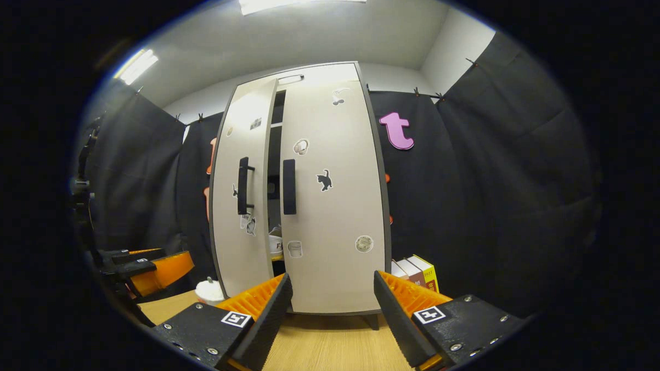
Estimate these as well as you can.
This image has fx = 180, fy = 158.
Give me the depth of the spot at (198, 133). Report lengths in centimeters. I'd say 83.8 cm.
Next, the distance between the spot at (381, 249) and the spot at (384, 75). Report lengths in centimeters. Around 196.1 cm.
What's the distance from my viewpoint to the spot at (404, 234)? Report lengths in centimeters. I'd estimate 83.0 cm.
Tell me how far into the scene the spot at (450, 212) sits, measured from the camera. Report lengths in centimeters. It's 80.1 cm away.
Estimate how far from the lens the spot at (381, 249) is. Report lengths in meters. It's 0.387 m away.
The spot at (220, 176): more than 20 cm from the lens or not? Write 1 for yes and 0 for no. 1
